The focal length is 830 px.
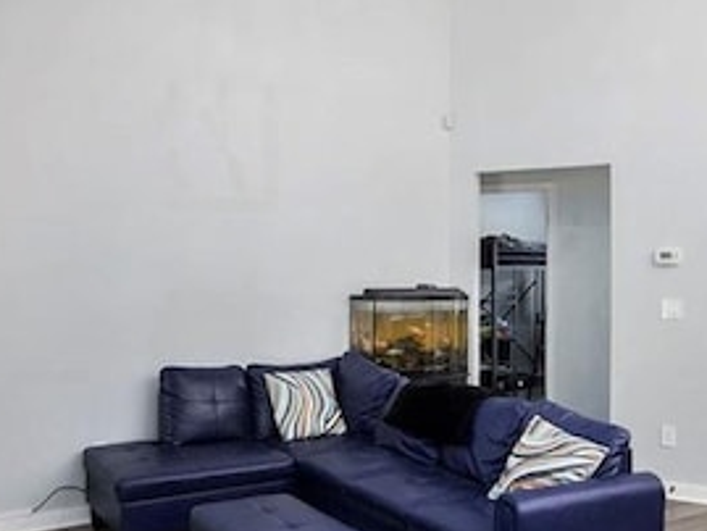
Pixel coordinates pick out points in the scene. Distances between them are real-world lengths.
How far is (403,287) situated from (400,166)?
2.73ft

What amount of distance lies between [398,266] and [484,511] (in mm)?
2578

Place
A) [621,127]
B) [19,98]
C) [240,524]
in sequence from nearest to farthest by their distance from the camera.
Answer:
[240,524]
[19,98]
[621,127]

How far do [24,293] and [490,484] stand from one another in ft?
8.59

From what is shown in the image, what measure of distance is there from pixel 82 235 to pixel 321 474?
187 cm

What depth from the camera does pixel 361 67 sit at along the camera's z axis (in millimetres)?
5586

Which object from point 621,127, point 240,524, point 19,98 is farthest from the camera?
point 621,127

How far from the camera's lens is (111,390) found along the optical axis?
15.3 ft

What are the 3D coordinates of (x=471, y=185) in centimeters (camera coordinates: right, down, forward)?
(82, -56, 584)

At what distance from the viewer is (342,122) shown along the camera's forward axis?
5.53 meters

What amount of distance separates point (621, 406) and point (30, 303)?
3593 millimetres

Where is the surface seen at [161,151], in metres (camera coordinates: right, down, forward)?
(-1.13, -0.67, 4.86)

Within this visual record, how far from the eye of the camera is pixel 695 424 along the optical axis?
5081 mm

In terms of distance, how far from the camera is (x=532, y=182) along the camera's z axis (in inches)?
244

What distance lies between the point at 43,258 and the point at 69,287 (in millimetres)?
211

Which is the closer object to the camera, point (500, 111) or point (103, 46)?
point (103, 46)

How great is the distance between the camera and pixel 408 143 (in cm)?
577

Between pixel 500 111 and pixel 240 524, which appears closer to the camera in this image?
pixel 240 524

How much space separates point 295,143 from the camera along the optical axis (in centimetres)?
534

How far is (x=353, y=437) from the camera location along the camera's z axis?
4773mm

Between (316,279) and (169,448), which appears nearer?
(169,448)

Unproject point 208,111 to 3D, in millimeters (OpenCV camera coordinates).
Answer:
(-876, -929, 5013)

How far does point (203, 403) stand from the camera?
463 cm
